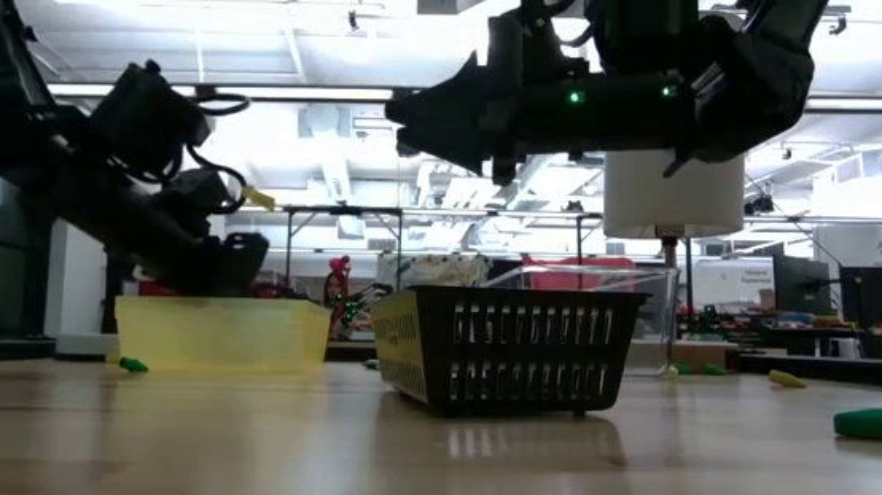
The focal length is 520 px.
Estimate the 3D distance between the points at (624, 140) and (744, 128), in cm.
7.4
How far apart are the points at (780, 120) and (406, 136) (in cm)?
26.2
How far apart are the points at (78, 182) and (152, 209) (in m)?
0.059
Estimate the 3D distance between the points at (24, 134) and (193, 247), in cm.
14.7
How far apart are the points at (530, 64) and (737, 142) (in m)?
0.153
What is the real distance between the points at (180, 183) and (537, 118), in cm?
32.2
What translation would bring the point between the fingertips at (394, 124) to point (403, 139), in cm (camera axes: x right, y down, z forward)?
0.9, 0.7, 1.8
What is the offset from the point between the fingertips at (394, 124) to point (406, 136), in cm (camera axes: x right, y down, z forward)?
1.1, 0.4, 1.7
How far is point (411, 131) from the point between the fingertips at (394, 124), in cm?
2.3
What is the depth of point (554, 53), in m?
0.373
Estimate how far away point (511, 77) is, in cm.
30.7
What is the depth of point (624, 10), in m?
0.363
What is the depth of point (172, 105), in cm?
40.4
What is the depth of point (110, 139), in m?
0.391
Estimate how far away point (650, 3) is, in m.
0.355
